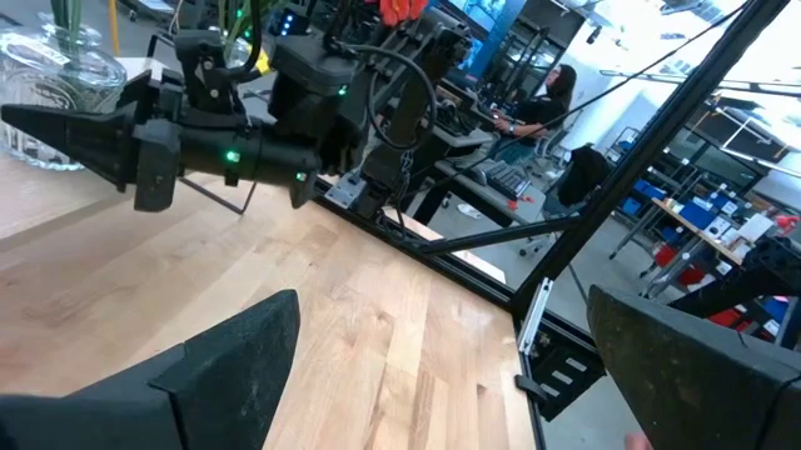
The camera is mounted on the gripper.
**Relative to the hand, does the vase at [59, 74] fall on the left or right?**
left

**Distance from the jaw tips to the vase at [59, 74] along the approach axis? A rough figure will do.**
7 in

